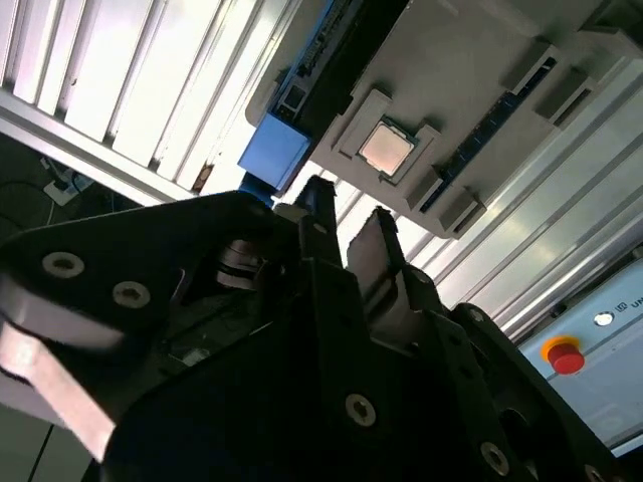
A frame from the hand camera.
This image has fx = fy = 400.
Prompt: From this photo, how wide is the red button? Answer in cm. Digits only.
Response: 2.7

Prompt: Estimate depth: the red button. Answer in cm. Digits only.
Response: 37.2

